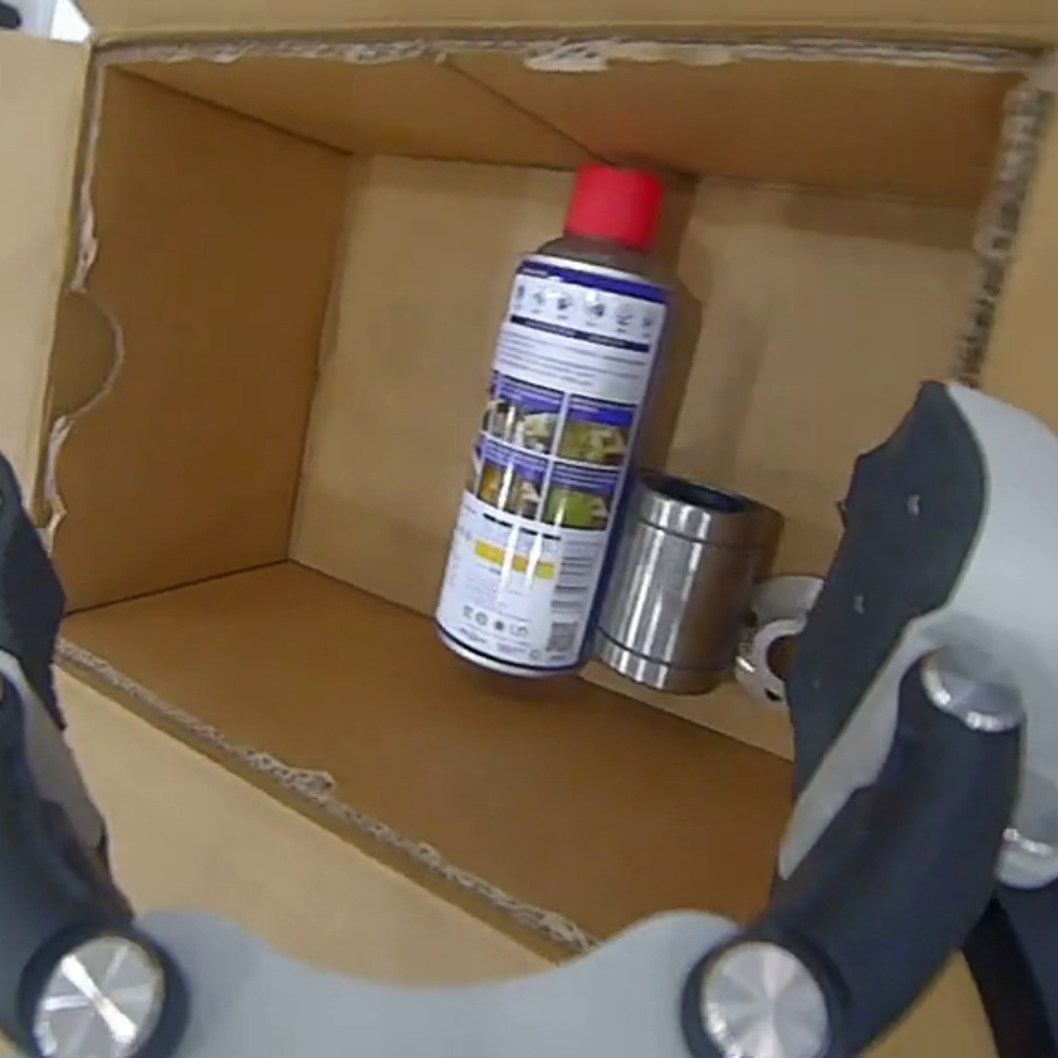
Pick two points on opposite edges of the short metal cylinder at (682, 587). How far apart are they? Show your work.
True size: about 5.1 cm
Endpoints: (611, 565), (745, 608)
Apparent size = sqrt((745 - 611)^2 + (608 - 565)^2) = 141 px
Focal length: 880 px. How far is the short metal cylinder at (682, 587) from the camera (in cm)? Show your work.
Depth = focal length * true size / apparent size = 880 * 5.1 / 141 = 31.8 cm
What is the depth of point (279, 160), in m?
0.395
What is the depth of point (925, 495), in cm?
8.9
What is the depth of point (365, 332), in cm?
44.2
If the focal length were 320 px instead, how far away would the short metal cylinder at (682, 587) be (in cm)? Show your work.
Depth = focal length * true size / apparent size = 320 * 5.1 / 141 = 11.6 cm
